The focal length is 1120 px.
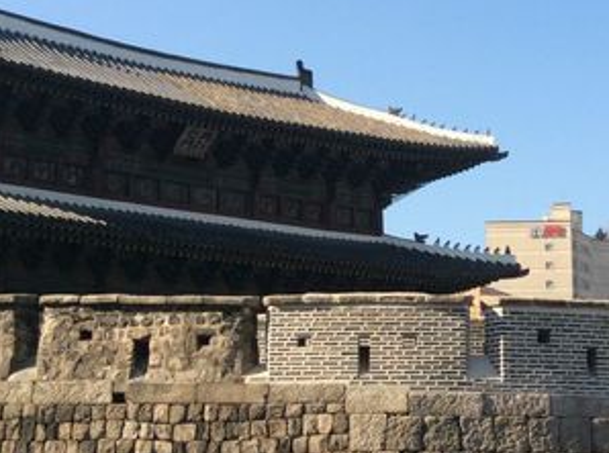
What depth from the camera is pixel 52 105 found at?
2089 centimetres

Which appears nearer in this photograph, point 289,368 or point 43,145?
point 289,368

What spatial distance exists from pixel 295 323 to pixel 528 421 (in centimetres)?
357

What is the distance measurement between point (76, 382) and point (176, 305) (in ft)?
5.72

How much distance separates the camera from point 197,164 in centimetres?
2273

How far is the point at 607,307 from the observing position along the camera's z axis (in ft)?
52.1

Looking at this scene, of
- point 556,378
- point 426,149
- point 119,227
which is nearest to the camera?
point 556,378

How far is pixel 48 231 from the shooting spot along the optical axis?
1875 centimetres

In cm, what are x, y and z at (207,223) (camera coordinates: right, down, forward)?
(-177, -5, 2113)

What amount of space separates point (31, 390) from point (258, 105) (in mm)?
9972

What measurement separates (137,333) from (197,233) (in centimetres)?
415

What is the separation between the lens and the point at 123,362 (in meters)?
16.3

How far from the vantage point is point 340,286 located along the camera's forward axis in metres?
21.6

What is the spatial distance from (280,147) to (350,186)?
80.3 inches

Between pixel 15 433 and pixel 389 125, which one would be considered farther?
pixel 389 125

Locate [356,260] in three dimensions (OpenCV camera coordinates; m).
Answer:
(0.99, 0.64, 21.09)

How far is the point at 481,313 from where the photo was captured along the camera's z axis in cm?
1579

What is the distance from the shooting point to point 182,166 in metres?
22.6

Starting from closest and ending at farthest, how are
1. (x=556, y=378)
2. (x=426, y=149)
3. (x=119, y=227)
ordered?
(x=556, y=378)
(x=119, y=227)
(x=426, y=149)

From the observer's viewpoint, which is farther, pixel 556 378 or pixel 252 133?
pixel 252 133

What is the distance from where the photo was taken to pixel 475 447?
1508 cm

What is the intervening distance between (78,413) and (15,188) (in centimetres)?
564

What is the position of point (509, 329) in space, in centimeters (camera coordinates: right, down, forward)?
(291, 147, 1566)
